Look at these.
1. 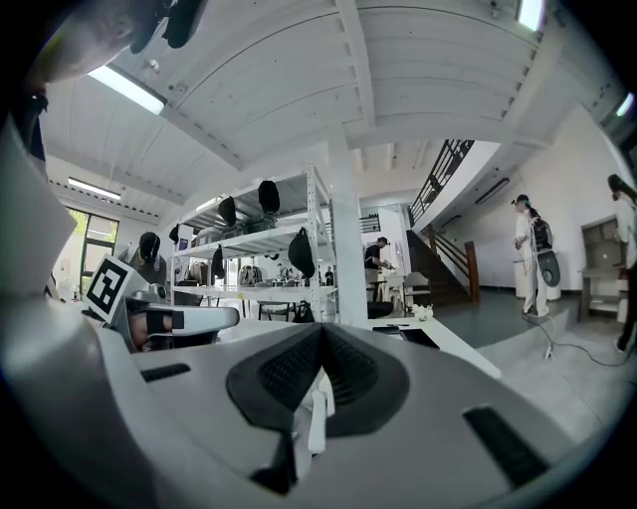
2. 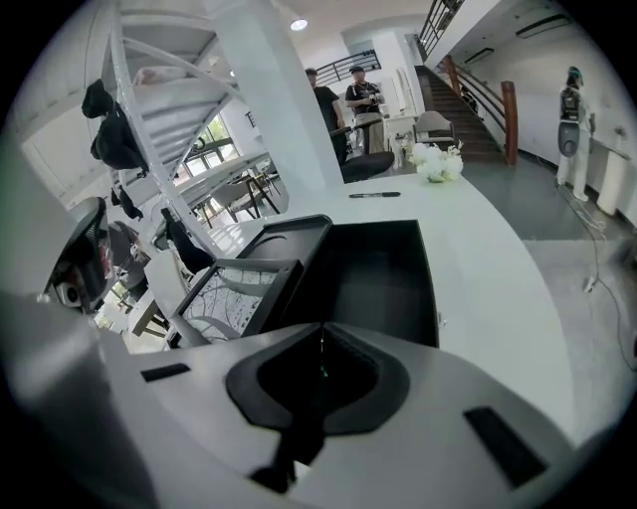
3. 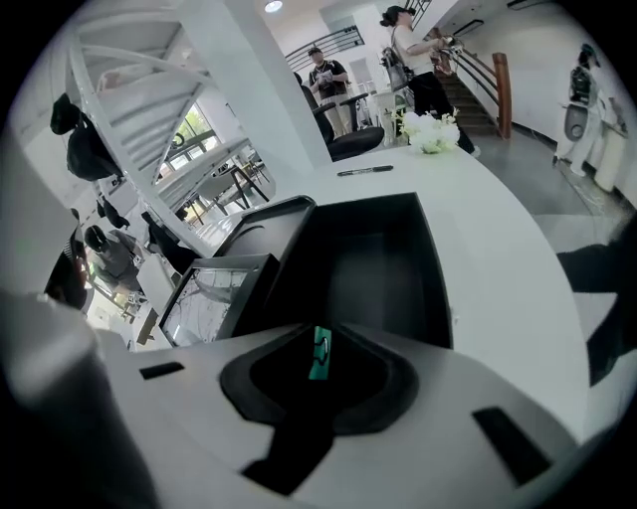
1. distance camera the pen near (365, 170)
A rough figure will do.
Around 1 ft.
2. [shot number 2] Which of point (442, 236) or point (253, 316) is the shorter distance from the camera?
Point (253, 316) is nearer.
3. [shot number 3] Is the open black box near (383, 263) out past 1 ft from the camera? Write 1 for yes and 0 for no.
0
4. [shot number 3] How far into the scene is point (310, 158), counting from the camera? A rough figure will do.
Close to 2 ft.
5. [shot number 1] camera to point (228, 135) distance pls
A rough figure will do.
It's 5 ft away.
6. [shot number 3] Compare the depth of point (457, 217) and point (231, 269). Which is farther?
Probably point (457, 217).
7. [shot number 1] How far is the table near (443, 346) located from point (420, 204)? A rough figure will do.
Estimated: 20 ft.
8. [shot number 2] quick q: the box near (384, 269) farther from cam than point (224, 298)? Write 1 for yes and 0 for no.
1
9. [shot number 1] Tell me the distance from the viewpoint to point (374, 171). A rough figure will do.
Looks like 20 ft.
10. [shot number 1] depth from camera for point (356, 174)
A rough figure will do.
That's 20 ft.
